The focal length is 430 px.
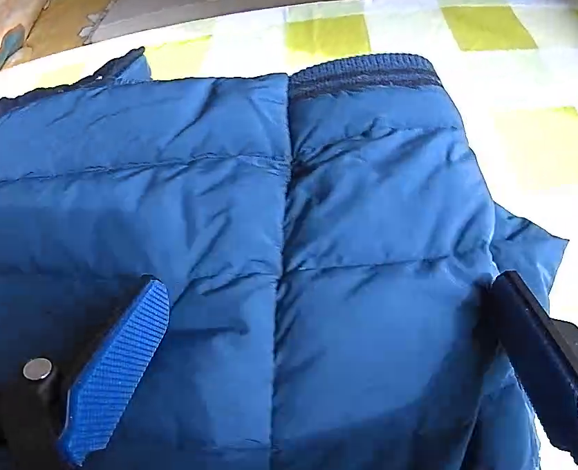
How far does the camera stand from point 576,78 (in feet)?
0.67

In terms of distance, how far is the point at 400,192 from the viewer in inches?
4.88

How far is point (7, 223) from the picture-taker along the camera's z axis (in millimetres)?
136

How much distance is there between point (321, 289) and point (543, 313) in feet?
0.19

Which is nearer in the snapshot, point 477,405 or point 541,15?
point 477,405

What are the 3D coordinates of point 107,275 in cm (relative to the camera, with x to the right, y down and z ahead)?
(-5.6, 1.4, 12.3)

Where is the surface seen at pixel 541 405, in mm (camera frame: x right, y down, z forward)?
(54, 40, 77)

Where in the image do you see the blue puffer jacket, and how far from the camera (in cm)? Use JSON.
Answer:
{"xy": [204, 207], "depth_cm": 12.8}

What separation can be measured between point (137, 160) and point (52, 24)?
32.21 inches

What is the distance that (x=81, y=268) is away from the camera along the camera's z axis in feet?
0.41

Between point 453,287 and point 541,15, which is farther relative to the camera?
point 541,15

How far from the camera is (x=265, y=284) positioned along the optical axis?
0.12 metres

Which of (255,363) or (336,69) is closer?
(255,363)

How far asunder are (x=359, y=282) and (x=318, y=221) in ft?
0.07

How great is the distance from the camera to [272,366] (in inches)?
4.14

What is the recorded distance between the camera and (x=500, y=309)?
3.93 inches

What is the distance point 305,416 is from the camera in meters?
0.10

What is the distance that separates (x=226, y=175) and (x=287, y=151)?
2.4 cm
